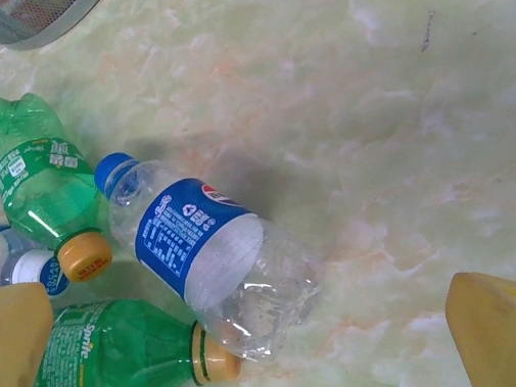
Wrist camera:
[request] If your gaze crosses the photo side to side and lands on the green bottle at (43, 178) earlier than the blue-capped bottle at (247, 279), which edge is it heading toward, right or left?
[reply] right
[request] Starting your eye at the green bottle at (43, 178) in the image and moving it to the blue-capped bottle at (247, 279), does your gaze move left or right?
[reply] right
